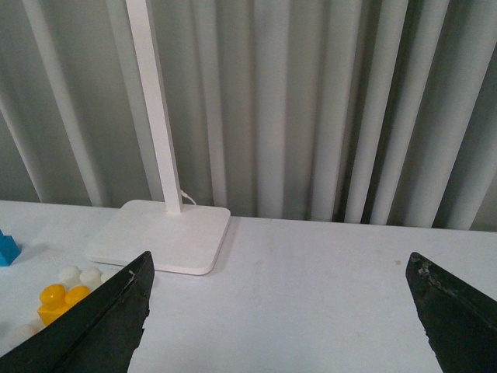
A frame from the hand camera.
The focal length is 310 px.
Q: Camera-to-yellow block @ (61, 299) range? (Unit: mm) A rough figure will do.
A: Looks like 404mm.
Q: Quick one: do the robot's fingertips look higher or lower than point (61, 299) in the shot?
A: The robot's fingertips are higher in the shot.
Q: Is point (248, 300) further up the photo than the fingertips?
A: No.
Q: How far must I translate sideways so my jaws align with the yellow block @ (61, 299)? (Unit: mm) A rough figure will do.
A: 255mm left, more or less.
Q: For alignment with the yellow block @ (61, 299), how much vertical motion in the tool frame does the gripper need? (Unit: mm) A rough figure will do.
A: Just 257mm down.
